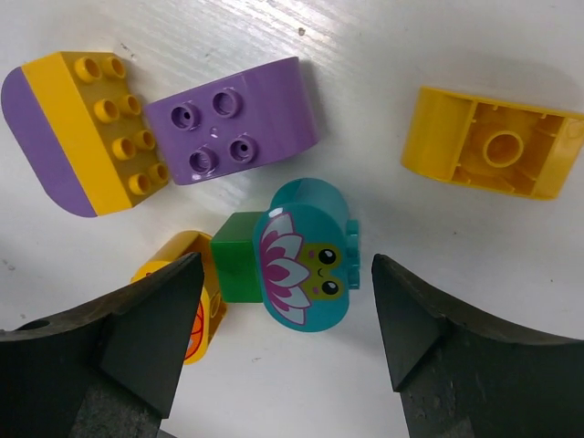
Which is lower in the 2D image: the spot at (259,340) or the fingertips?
In the 2D image, the spot at (259,340) appears lower than the fingertips.
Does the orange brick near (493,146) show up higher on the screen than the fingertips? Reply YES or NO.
YES.
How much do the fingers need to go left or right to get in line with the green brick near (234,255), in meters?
0.021m left, more or less.
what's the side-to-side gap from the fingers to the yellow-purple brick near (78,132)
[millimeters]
Close to 82mm left.
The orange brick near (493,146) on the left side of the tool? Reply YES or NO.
NO
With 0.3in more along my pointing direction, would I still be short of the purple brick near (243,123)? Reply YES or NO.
YES
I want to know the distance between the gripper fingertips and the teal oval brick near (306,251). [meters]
Estimated at 0.011m.
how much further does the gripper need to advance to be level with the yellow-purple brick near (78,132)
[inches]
About 1.3in, forward only.
